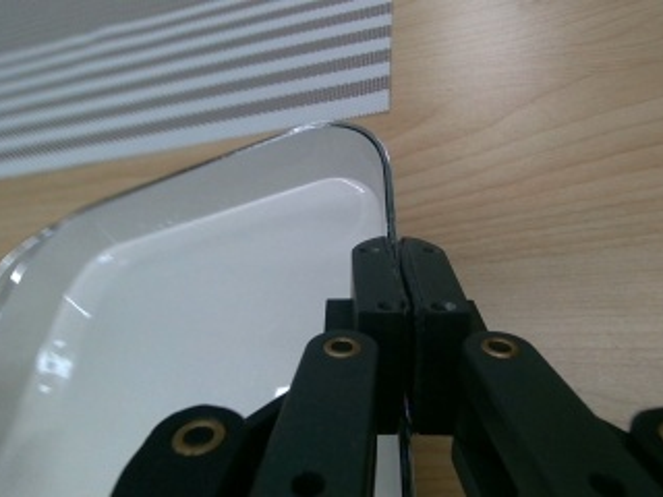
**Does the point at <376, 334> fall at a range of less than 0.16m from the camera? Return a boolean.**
true

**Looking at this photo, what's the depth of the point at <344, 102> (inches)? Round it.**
Roughly 9in from the viewpoint.

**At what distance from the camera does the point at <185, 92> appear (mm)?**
That's 267mm.

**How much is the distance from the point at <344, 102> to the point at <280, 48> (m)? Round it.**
Roughly 0.07m in a straight line.

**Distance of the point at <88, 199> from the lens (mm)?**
Depth: 236mm.

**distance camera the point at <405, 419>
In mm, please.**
It's 81mm away.

